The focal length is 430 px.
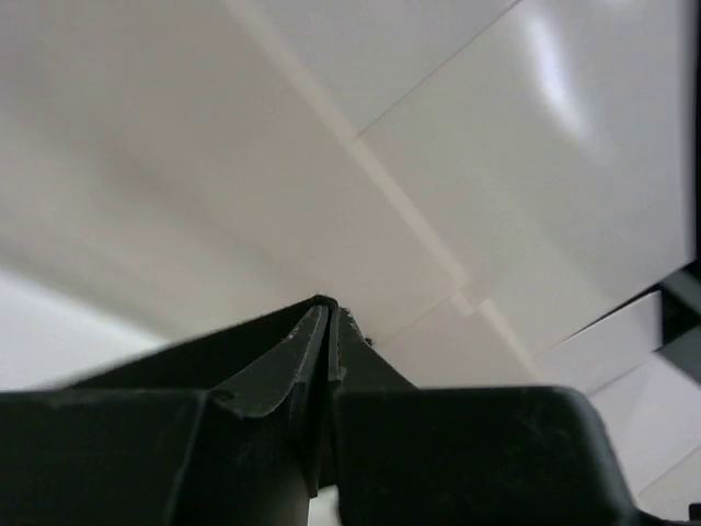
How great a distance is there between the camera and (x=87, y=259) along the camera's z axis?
723 millimetres

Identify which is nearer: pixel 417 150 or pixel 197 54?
pixel 197 54

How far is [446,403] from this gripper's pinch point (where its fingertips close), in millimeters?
117

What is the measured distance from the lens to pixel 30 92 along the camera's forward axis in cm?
54.4

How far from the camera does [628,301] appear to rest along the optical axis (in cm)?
145.8

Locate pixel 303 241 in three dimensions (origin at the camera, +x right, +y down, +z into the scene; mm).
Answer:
(-76, -54, 845)

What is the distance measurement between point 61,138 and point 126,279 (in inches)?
10.77

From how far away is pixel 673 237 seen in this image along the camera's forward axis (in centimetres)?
127.9

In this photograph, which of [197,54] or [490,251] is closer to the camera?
[197,54]

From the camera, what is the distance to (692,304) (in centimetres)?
293.4

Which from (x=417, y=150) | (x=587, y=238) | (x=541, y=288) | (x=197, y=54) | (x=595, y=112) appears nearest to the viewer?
(x=197, y=54)

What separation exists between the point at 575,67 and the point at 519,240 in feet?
1.332

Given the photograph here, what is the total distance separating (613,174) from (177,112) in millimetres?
979

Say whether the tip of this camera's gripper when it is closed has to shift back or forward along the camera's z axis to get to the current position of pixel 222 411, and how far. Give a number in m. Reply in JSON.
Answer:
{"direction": "back", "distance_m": 0.112}

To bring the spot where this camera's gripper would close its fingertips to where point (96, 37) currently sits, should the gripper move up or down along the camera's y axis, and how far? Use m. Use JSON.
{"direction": "up", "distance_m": 0.306}

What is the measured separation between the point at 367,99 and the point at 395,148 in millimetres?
113

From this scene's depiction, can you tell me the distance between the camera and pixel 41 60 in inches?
20.73

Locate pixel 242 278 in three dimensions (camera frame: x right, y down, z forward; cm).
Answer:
(-20.1, 2.0, 85.9)

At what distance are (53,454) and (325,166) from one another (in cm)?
74.7

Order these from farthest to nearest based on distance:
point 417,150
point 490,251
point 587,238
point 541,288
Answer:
point 541,288
point 587,238
point 490,251
point 417,150

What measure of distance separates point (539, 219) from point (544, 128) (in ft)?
0.815

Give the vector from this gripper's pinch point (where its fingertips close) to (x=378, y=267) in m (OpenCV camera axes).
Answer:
(0.085, -0.019, 0.813)

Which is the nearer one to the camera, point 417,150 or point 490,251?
point 417,150

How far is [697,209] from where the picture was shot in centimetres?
122.4

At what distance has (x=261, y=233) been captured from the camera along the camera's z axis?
801 millimetres

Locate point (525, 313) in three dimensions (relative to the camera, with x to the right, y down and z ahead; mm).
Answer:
(551, 135, 1283)

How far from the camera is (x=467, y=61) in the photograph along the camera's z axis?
2.348ft
